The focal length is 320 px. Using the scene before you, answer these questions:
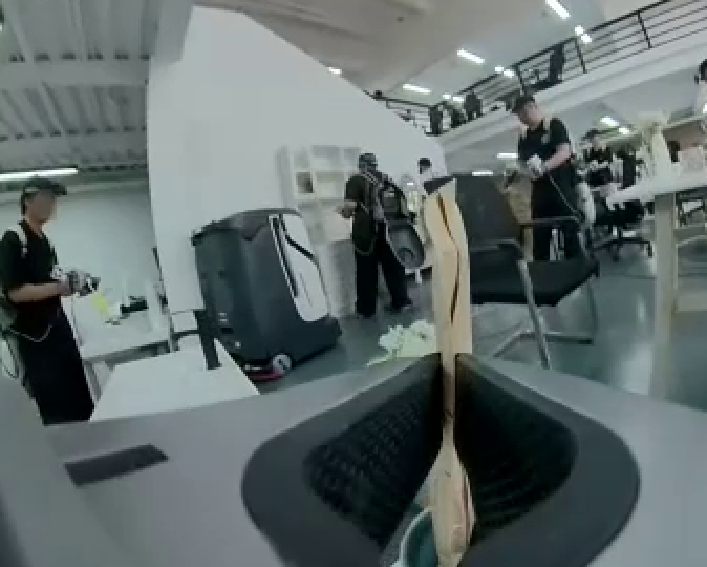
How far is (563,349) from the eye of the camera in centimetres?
131.9

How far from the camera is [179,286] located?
2.313 metres

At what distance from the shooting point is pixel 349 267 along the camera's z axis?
3.243 meters

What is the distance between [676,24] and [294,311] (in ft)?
18.958

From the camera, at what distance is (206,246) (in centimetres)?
218.2

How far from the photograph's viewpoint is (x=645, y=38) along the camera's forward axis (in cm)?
221.8

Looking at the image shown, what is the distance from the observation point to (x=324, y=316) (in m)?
2.351

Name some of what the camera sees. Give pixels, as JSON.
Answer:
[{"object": "teal-rimmed cup", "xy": [408, 565]}]

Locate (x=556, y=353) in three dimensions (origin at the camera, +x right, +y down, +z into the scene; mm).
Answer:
(922, 380, 1310)

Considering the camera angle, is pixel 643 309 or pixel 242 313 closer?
pixel 643 309

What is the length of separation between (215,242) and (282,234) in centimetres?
44.2

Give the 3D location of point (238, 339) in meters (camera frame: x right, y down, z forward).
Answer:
(-0.736, 0.362, 2.129)

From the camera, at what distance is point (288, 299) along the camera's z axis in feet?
7.132

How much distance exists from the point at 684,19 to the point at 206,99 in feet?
19.524

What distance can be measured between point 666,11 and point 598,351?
4.878 m

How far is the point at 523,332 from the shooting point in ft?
5.145

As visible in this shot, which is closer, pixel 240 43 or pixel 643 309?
pixel 643 309
